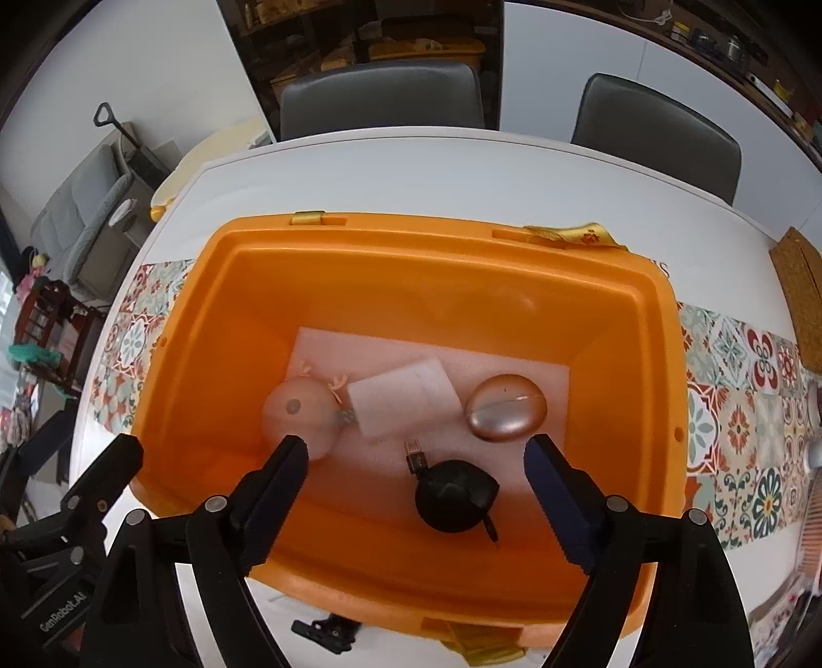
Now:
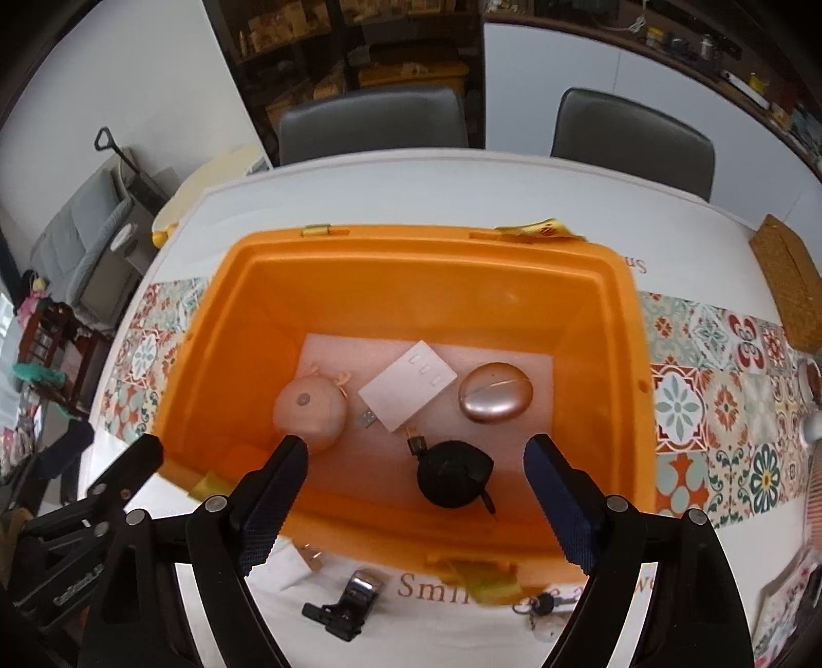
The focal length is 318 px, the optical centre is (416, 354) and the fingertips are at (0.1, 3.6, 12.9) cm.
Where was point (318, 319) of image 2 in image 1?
[311, 313]
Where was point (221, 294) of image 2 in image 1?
[200, 287]
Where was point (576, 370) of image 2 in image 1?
[596, 386]
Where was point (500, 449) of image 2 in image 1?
[506, 470]
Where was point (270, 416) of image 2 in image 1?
[258, 422]
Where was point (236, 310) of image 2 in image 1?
[217, 303]
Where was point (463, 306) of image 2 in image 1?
[475, 309]
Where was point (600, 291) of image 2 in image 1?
[638, 308]
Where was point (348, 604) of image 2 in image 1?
[338, 619]
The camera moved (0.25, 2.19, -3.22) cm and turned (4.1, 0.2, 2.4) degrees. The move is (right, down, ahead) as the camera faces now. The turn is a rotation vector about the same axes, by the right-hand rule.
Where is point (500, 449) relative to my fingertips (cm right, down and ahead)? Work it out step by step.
In image 1: (506, 470)
Lens distortion: small
Without the rotation = (506, 470) rotated by (-4.1, -0.2, -2.4) degrees = (513, 492)
Shift in y = 492 − 449 = 43 px
Pixels from centre = 492 − 354 = 138 px
Depth = (focal length × move down − pixels from centre × move ahead) / shift = (318 × 2.19 − 138 × (-3.22)) / 43 = (696.42 − (-444.36)) / 43 = 1140.78 / 43 = 26.5 cm
Right of the camera ≈ 7.4 cm
Down from the camera ≈ 8.4 cm
Offset = (right, down, depth) − fingertips = (7.4, 8.4, 26.5) − (0.1, 3.6, 12.9) = (7.3, 4.8, 13.6) cm
Would closing now pinch that exact spot? no
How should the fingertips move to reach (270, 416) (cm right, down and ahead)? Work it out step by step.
In image 1: (258, 422)
Lens distortion: significant, but it mostly cancels in the depth
Without the rotation = (258, 422) rotated by (-4.1, -0.2, -2.4) degrees = (257, 453)
Shift in y = 453 − 416 = 37 px
Pixels from centre = 453 − 354 = 99 px
Depth = (focal length × move down − pixels from centre × move ahead) / shift = (318 × 2.19 − 99 × (-3.22)) / 37 = (696.42 − (-318.78)) / 37 = 1015.2 / 37 = 27.4 cm
Right of the camera ≈ -13.8 cm
Down from the camera ≈ 6.0 cm
Offset = (right, down, depth) − fingertips = (-13.8, 6.0, 27.4) − (0.1, 3.6, 12.9) = (-13.9, 2.4, 14.5) cm
Would closing now pinch that exact spot? no
